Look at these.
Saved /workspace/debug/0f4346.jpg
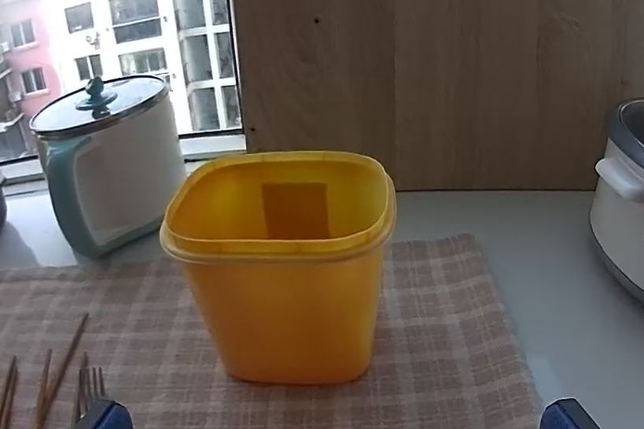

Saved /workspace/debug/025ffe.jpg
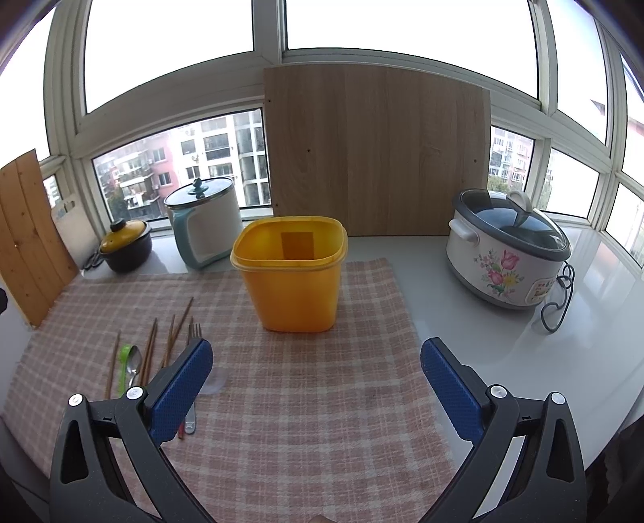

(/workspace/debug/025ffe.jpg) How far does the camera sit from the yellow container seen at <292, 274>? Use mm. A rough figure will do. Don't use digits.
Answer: Two hundred eighty millimetres.
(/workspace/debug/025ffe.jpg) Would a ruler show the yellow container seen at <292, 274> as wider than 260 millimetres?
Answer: No.
